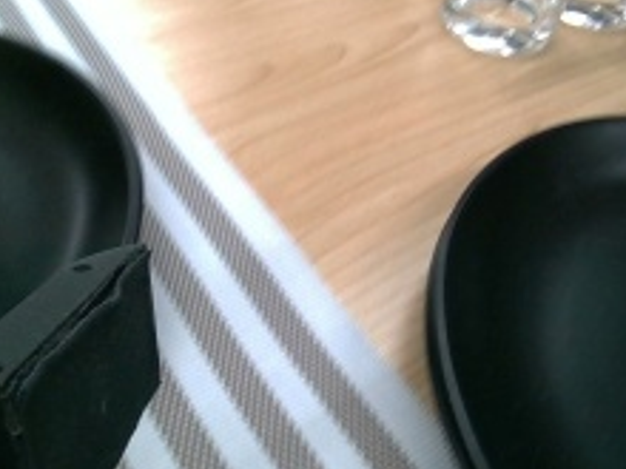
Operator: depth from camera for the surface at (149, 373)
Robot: 0.089 m
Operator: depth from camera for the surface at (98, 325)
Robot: 0.075 m
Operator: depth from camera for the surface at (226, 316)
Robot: 0.210 m
